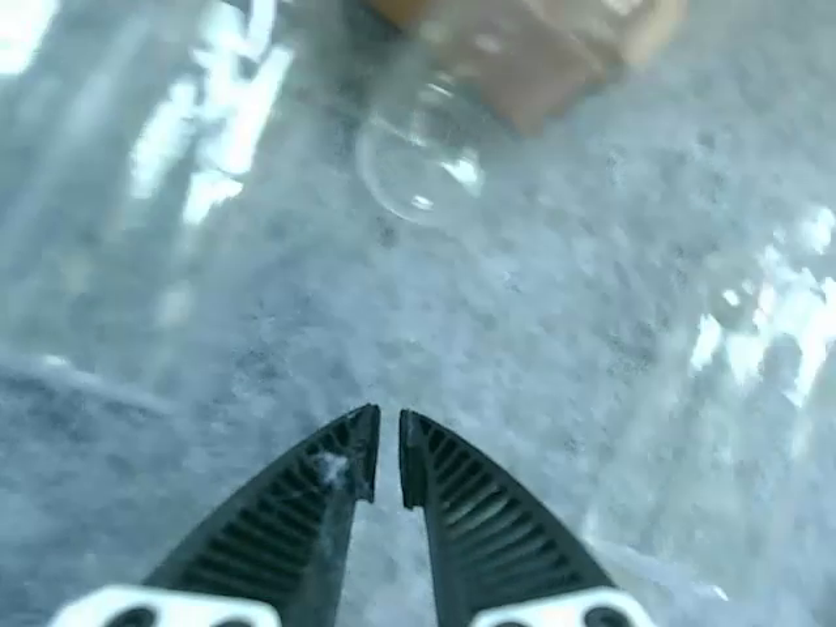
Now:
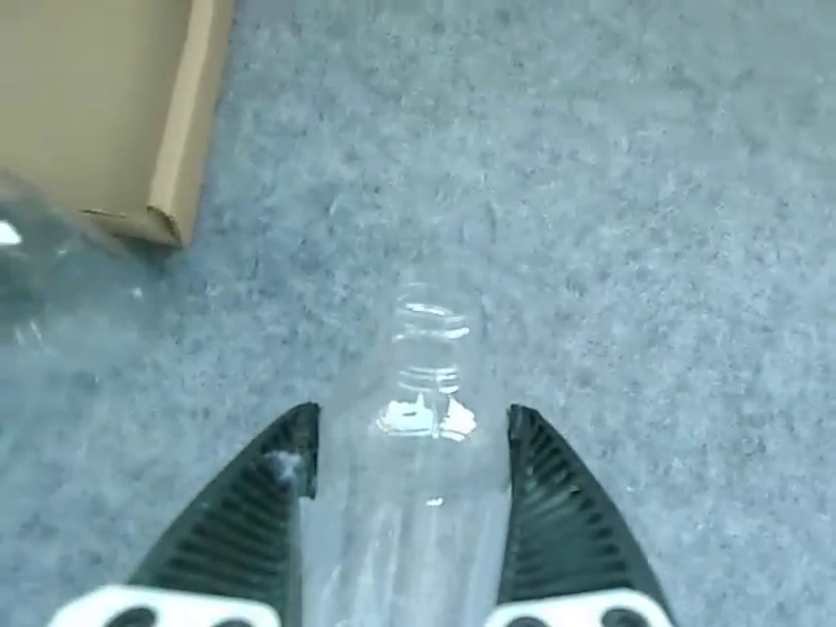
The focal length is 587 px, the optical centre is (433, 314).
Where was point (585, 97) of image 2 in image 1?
out of view
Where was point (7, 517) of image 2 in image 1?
[234, 327]
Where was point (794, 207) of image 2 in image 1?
out of view
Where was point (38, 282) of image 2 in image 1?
[378, 85]
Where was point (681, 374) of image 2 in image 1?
out of view
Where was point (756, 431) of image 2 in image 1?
out of view
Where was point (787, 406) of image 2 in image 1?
out of view
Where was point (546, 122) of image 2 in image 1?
out of view
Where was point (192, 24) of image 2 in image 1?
out of view
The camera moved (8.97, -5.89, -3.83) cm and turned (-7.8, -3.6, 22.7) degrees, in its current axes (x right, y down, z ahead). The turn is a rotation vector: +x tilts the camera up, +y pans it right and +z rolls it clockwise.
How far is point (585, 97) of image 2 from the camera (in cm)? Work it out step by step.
Match in image 1: out of view, so can't triangulate
Estimated depth ≈ 22.8 cm
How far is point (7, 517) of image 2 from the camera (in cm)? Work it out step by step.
Match in image 1: (234, 327)
Lens distortion: small
Corrected for the turn = (234, 327) rotated by (7.8, 3.6, -22.7) degrees = (278, 317)
Parallax in x = 278 - 7 = 271 px
Pixels from centre = 278 - 433 = -155 px
Depth = (focal length × move right - pixels from centre × move ahead) / parallax = (587 × 8.97 - (-155) × (-3.83)) / 271 = (5265.39 - 593.65) / 271 = 4671.74 / 271 = 17.2 cm
